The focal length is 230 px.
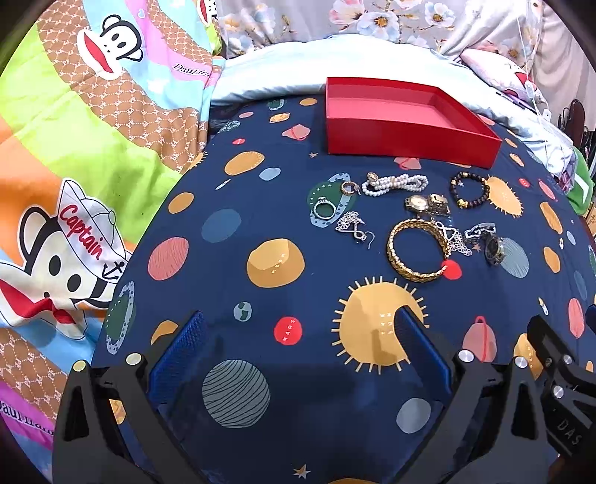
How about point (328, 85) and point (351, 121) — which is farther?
point (328, 85)

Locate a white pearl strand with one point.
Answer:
[397,183]

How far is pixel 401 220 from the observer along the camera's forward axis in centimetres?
19.4

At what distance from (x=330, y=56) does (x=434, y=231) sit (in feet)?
2.51

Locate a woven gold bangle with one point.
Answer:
(417,250)

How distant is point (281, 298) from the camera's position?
0.16 m

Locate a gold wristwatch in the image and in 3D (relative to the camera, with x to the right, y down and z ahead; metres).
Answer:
(427,204), at (0.124, -0.036, 0.193)

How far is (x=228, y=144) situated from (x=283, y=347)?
0.30 metres

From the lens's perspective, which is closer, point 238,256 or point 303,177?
point 238,256

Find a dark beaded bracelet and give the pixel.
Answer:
[470,191]

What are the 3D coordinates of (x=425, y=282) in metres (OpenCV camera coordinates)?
(0.098, 0.031, 0.155)

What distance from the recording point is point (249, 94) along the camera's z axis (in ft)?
1.33

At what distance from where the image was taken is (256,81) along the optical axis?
16.57 inches

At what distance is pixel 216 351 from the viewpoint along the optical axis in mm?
140

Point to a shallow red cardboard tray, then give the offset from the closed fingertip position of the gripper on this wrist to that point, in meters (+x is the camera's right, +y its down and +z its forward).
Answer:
(410, 140), offset (0.132, -0.155, 0.097)

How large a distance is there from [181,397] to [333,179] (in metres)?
0.24

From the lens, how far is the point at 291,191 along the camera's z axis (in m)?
0.23

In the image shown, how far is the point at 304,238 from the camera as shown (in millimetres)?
193

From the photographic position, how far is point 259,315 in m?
0.15

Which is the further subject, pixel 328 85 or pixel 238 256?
pixel 328 85

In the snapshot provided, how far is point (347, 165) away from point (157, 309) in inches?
9.58

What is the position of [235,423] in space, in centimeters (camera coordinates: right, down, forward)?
(-4.0, 11.5, 10.7)
